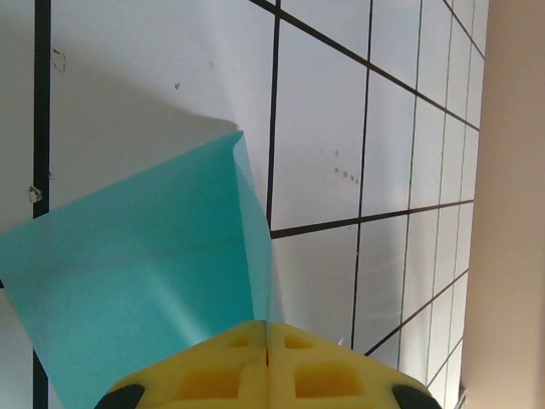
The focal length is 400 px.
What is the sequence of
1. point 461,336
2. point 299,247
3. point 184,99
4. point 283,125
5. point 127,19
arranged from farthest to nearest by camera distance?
point 461,336 → point 299,247 → point 283,125 → point 184,99 → point 127,19

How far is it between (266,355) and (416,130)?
0.31 metres

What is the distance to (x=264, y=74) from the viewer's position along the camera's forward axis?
0.17m

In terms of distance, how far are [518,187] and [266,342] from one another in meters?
0.63

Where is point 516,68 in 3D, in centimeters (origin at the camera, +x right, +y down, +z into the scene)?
(35.7, -19.9, 58.9)

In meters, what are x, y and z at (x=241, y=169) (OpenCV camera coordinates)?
(-0.013, -0.014, 0.163)

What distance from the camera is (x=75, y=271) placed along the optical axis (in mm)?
109

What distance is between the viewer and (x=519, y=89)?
0.59 metres

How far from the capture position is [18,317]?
0.10m

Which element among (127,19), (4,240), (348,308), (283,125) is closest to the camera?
(4,240)

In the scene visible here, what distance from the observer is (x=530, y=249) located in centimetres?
59.1

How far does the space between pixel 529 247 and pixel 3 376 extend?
66.4 cm

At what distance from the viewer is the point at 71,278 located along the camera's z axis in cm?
10.9

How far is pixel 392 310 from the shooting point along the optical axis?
1.083 ft

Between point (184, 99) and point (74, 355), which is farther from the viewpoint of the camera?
point (184, 99)

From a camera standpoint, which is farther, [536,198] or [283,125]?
[536,198]

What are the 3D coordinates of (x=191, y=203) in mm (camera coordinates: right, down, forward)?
(-29, 0, 142)

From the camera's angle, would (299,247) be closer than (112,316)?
No

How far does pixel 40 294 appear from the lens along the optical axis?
0.335ft

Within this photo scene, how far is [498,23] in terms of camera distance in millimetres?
597

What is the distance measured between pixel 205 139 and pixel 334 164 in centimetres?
10.3

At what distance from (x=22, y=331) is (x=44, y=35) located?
7.6 centimetres

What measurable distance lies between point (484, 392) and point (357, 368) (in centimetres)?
69.7
